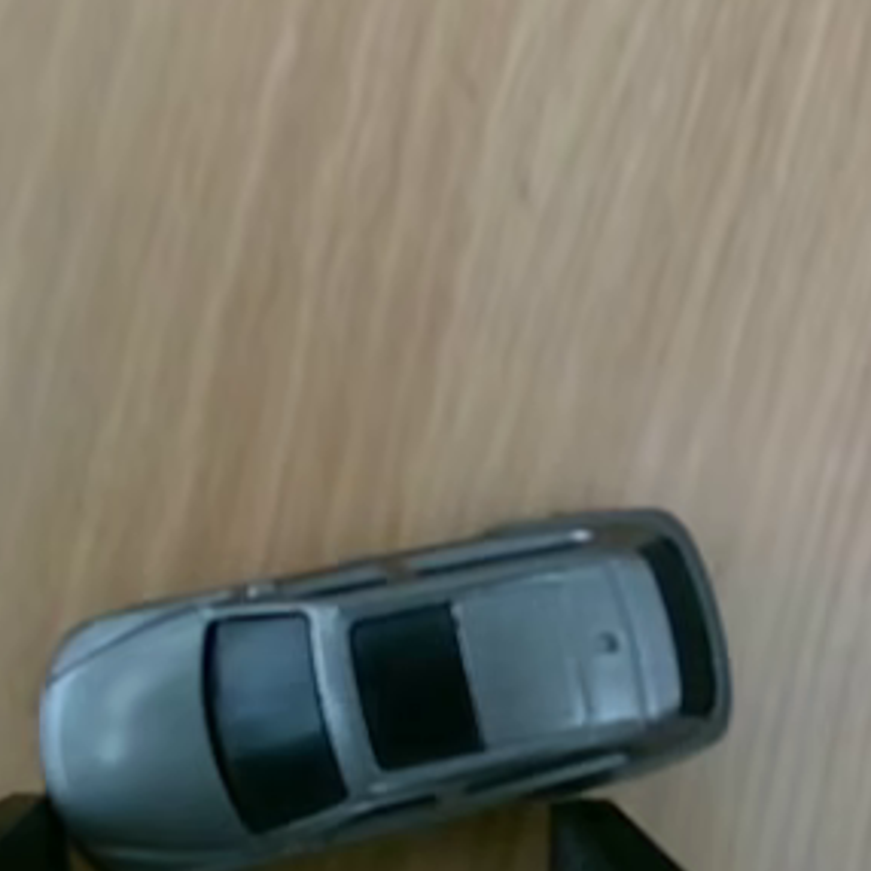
> Report the longest visible dimension of the small silver toy car. I need it in centimetres.
6.5 centimetres.
> With the gripper opened to 1.4 centimetres, will the small silver toy car fit between the fingers? (yes/no)
No.
